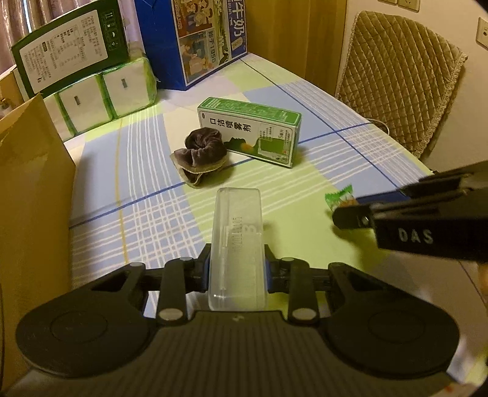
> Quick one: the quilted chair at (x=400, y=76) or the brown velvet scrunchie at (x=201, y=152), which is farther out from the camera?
the quilted chair
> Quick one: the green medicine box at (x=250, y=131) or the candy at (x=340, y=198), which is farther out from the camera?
the green medicine box
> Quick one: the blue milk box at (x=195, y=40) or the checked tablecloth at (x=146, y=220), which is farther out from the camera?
the blue milk box
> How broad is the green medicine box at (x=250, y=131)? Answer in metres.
0.062 m
